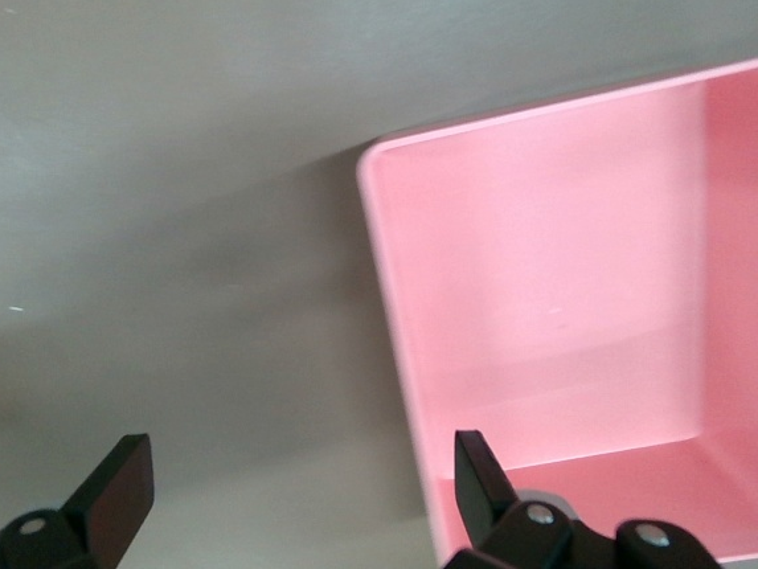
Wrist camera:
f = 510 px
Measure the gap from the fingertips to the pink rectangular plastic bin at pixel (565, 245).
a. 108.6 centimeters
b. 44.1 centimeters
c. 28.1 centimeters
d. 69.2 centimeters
c
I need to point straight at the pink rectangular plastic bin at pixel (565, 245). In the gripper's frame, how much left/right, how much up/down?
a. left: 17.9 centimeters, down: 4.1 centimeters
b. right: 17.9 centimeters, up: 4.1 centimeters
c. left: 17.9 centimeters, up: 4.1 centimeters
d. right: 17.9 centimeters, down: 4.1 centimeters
b
